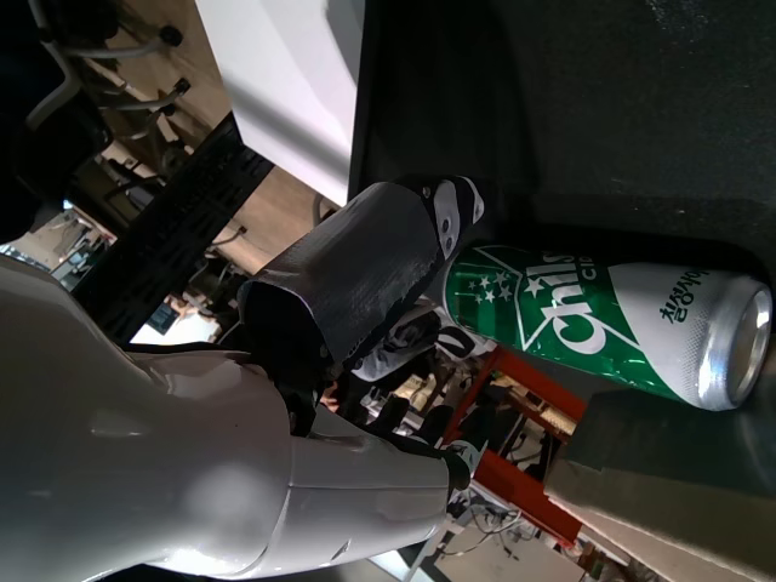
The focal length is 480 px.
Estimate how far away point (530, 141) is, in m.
0.177
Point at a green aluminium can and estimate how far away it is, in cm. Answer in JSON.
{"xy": [674, 332], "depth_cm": 15.9}
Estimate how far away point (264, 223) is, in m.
3.203
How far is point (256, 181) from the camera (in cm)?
36.0
